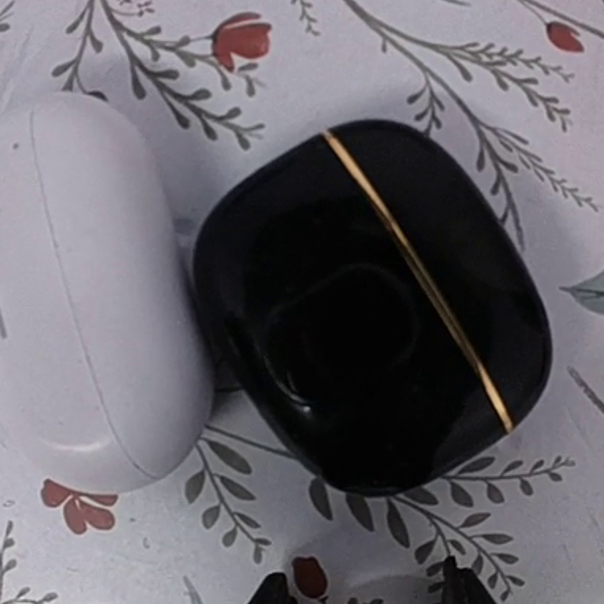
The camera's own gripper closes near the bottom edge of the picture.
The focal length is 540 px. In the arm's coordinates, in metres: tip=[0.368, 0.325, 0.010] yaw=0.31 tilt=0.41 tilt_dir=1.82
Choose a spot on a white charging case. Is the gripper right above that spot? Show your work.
White charging case: at (73, 285)
Where the gripper would land: (369, 589)
Gap right in the image ≈ -0.040 m
Gap up in the image ≈ 0.059 m
Image right, in the arm's axes = (cos(yaw), sin(yaw)) = (cos(0.31), sin(0.31)) = (0.952, 0.305)
Image up, in the arm's axes = (-sin(yaw), cos(yaw)) = (-0.305, 0.952)
Move = gap right × image right + gap up × image up = -0.040 × (0.952, 0.305) + 0.059 × (-0.305, 0.952) = (-0.056, 0.044) m
New position = tip + move = (0.368, 0.325) + (-0.056, 0.044) = (0.312, 0.369) m
Distance to move = √((-0.056)² + 0.044²) = 0.071 m
Lined up (within 0.02 m)? 0.071 ≥ 0.02, so no
